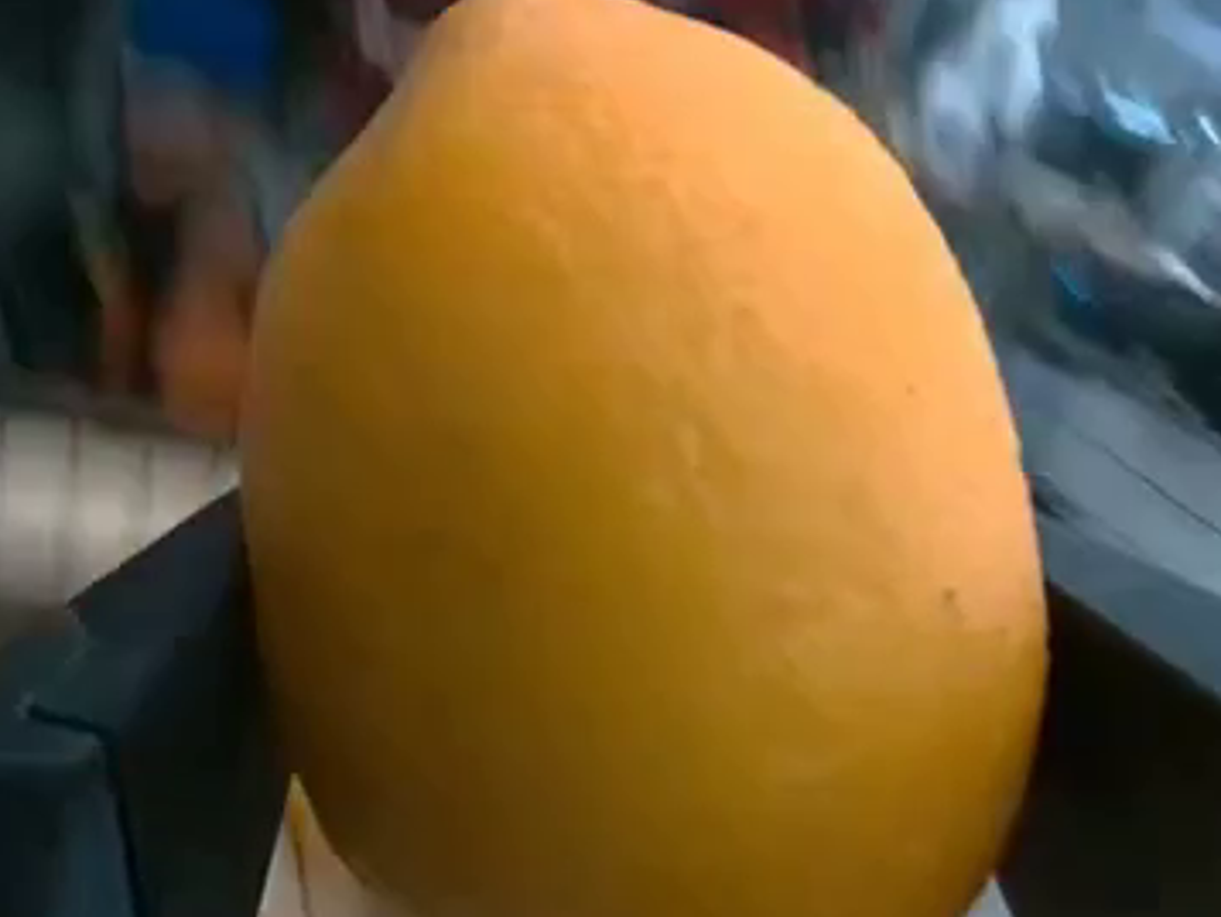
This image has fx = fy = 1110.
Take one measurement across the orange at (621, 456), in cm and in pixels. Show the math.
Actual span ≈ 5.2 cm
Edges: (244, 456), (1017, 456)
Apparent span = 1017 − 244 = 773 px
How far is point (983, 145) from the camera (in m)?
3.652
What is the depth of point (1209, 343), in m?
3.935
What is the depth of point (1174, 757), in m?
0.064
